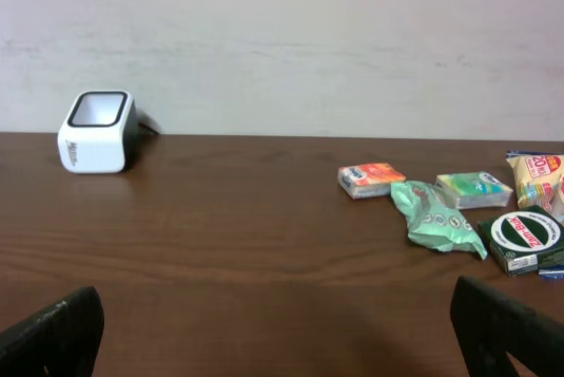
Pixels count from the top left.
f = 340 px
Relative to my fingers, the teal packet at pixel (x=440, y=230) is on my right.
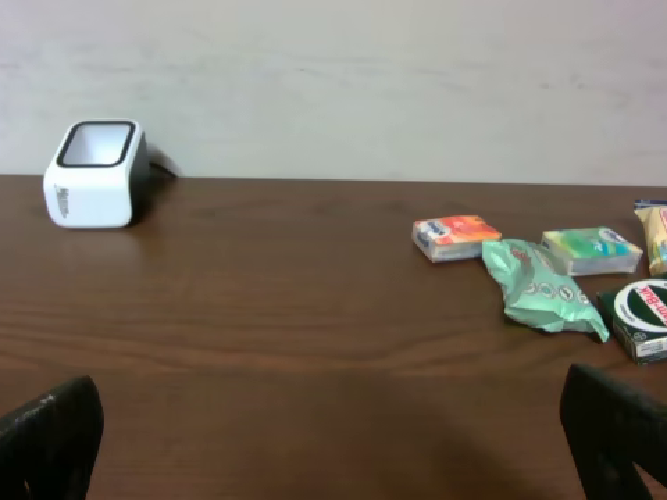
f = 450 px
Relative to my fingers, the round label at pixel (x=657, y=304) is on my right.
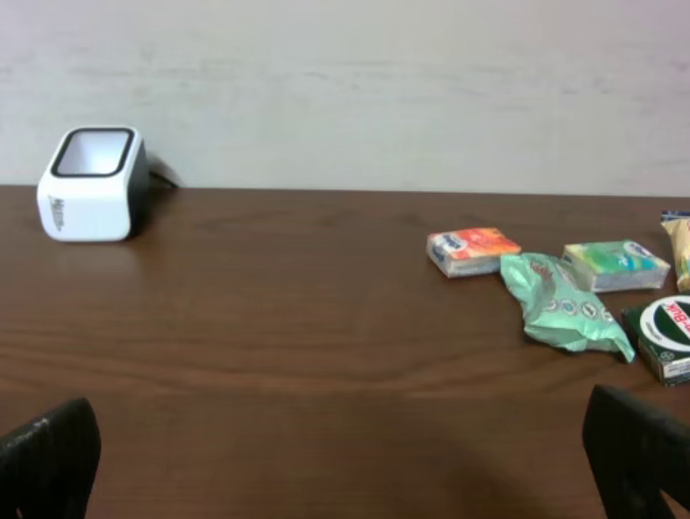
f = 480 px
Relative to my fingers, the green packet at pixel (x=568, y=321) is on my right.
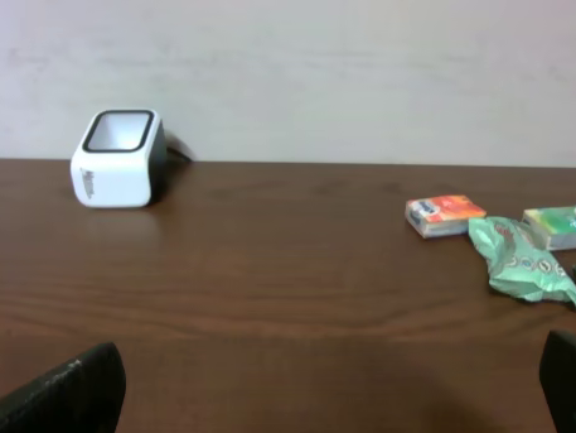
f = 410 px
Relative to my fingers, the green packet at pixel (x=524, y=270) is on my right.
